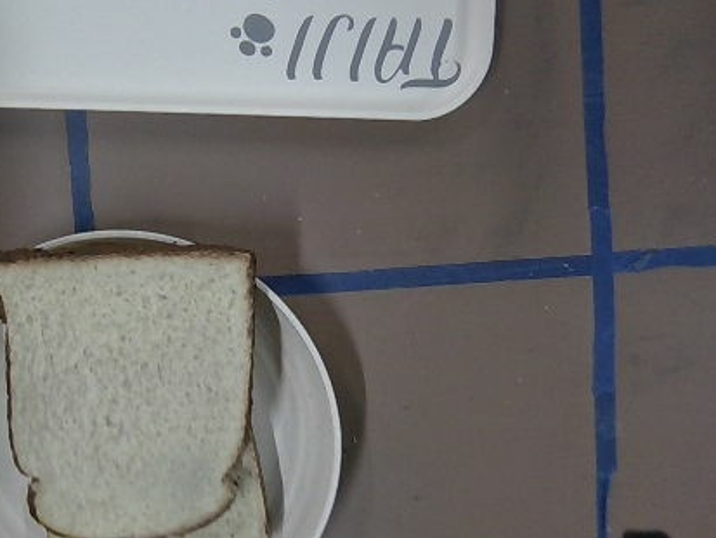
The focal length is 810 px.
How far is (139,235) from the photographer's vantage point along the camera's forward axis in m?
0.357

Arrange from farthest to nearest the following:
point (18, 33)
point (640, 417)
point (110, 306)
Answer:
point (640, 417), point (18, 33), point (110, 306)

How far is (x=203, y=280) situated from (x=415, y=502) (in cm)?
15.5

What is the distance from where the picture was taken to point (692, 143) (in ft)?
1.265

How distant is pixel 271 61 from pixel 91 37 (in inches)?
3.33

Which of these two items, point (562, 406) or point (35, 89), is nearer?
point (35, 89)

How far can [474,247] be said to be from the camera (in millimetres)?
386

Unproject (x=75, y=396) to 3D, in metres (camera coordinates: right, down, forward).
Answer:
(-0.121, 0.055, 0.340)

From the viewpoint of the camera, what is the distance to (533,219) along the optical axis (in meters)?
0.386

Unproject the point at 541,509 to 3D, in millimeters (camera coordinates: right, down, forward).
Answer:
(89, 117, 400)

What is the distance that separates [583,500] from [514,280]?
0.372 feet

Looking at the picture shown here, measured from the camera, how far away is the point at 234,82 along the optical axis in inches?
14.69

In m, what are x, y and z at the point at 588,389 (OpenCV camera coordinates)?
(0.110, 0.058, 0.395)

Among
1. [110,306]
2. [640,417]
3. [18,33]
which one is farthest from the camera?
[640,417]

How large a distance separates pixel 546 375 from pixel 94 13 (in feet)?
0.897

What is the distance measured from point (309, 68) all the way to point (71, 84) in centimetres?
11.1

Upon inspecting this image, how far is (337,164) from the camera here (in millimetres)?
380

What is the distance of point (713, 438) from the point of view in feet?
1.310

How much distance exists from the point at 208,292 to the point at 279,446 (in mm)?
93

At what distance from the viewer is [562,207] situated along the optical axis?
1.267ft

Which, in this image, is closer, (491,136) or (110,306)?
(110,306)

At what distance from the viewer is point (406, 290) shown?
0.388 meters
